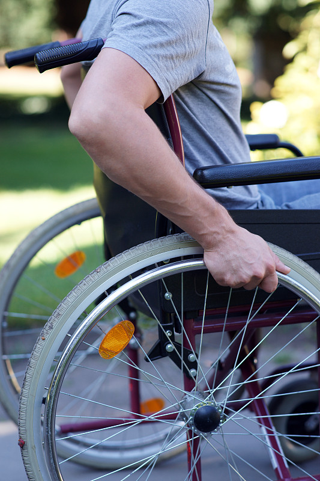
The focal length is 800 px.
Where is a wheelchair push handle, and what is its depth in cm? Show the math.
Pixel: (32, 52)
Edge pixels: (5, 61), (79, 38)
Apparent span = sqrt((79 - 5)**2 + (61 - 38)**2) = 77 px
Real span ~ 15.0 cm
Depth = focal length * real span / apparent span = 800 * 15.0 / 77 = 155.8 cm
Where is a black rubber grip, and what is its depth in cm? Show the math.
Pixel: (68, 54)
Edge pixels: (35, 63), (103, 44)
Apparent span = sqrt((103 - 35)**2 + (63 - 44)**2) = 71 px
Real span ~ 11.5 cm
Depth = focal length * real span / apparent span = 800 * 11.5 / 71 = 129.6 cm
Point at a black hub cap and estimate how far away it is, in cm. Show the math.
Pixel: (206, 418)
Edge pixels: (196, 428), (217, 409)
Apparent span = sqrt((217 - 196)**2 + (428 - 409)**2) = 28 px
Real span ~ 4.8 cm
Depth = focal length * real span / apparent span = 800 * 4.8 / 28 = 137.1 cm
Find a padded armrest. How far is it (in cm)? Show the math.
Pixel: (270, 143)
Edge pixels: (245, 137), (302, 154)
Apparent span = sqrt((302 - 245)**2 + (154 - 137)**2) = 59 px
Real span ~ 13.2 cm
Depth = focal length * real span / apparent span = 800 * 13.2 / 59 = 179.0 cm
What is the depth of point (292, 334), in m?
2.430
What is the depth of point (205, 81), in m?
1.375
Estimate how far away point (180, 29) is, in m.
1.238
